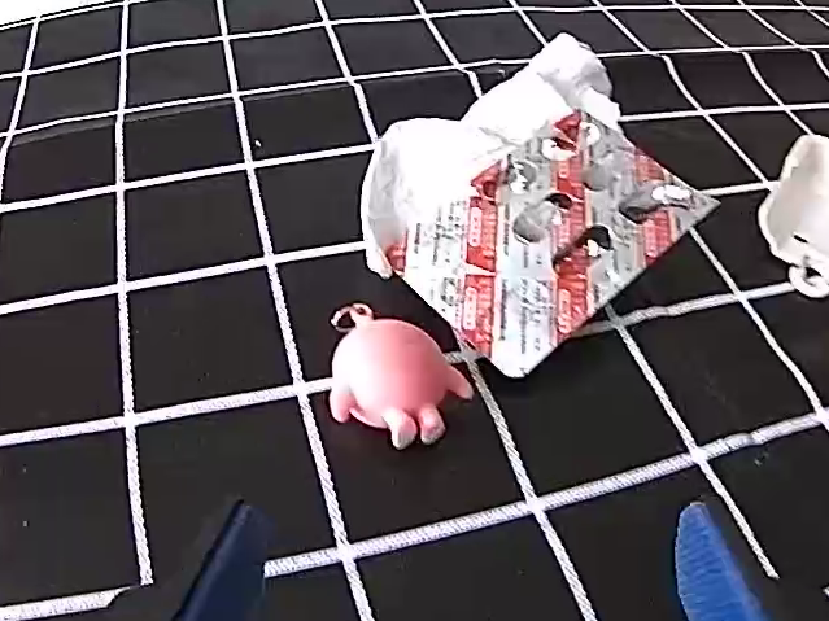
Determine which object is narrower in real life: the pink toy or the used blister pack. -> the pink toy
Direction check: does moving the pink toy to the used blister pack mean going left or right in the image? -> right
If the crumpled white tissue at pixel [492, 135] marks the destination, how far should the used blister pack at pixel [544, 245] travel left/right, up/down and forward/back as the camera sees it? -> left: 1.5 centimetres, up: 3.9 centimetres and forward: 2.3 centimetres
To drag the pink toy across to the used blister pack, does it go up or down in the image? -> up
